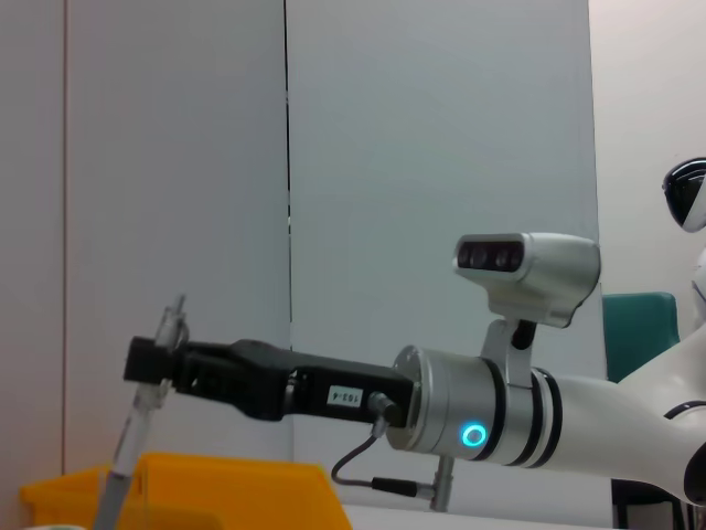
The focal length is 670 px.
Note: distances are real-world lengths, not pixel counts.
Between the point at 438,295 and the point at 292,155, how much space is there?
0.28m

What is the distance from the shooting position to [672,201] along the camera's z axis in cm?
200.8

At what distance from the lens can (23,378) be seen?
0.51 metres

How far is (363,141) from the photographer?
89.2 centimetres

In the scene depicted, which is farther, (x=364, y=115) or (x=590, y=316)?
(x=364, y=115)

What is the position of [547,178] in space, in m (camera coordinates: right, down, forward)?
(0.242, -0.107, 0.808)

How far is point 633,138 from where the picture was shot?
2.43 metres

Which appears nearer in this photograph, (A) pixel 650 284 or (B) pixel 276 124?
(B) pixel 276 124

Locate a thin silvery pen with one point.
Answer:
(139,424)

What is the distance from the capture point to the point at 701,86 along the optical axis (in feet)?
7.76

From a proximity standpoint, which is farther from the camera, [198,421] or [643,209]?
[643,209]

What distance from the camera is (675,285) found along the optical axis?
2.33 m

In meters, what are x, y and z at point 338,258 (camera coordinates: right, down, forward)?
(-0.010, -0.012, 0.895)

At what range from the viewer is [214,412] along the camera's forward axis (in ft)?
2.43

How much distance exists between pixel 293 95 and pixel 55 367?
1.740ft

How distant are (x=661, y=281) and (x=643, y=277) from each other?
57 millimetres

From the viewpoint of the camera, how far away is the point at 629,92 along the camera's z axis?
2.44 m

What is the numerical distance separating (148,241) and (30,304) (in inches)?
5.90
